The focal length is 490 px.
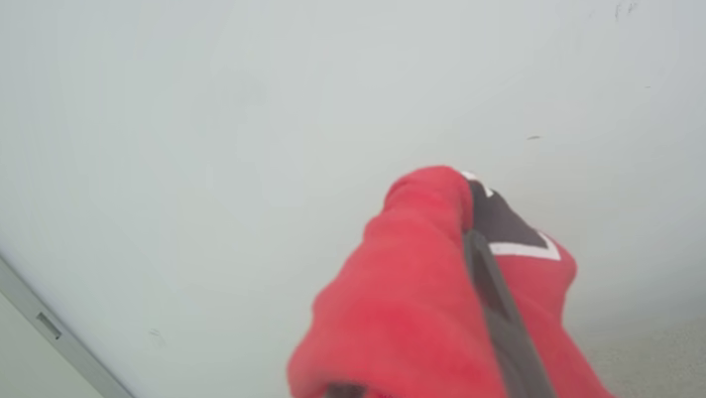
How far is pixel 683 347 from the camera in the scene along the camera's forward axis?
364mm

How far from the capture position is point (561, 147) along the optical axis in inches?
17.71

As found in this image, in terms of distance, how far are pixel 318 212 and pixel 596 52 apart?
0.324m

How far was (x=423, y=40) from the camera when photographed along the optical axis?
442 mm

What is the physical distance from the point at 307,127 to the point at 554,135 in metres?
0.244

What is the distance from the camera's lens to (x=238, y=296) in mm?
621

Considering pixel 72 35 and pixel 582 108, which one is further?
pixel 72 35

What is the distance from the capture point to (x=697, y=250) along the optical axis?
45.7 cm

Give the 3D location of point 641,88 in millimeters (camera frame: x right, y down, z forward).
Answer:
(263, -104, 407)

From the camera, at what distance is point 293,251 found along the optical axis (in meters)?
0.575

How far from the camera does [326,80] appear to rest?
481 millimetres

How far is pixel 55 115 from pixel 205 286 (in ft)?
0.780

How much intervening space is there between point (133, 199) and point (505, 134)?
411 millimetres

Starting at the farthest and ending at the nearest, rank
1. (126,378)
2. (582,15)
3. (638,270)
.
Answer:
(126,378)
(638,270)
(582,15)

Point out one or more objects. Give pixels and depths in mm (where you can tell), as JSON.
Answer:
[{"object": "metal strip", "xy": [23, 306], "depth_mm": 582}, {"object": "garment", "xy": [411, 337]}]

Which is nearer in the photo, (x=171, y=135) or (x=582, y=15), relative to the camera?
(x=582, y=15)

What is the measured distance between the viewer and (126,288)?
2.147 feet

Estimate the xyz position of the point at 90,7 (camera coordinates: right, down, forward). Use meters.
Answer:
(-0.238, -0.177, 0.503)
